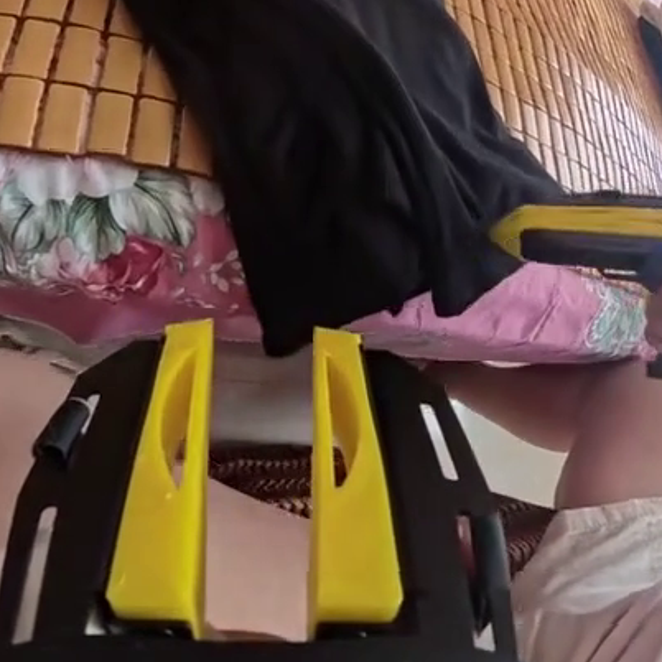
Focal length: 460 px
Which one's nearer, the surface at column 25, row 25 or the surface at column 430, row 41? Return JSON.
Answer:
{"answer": "surface at column 25, row 25"}
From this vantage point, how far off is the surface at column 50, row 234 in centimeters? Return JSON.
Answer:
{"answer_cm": 22.4}
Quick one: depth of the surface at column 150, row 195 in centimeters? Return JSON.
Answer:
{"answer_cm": 24.5}
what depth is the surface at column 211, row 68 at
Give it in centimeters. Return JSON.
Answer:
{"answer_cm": 24.4}
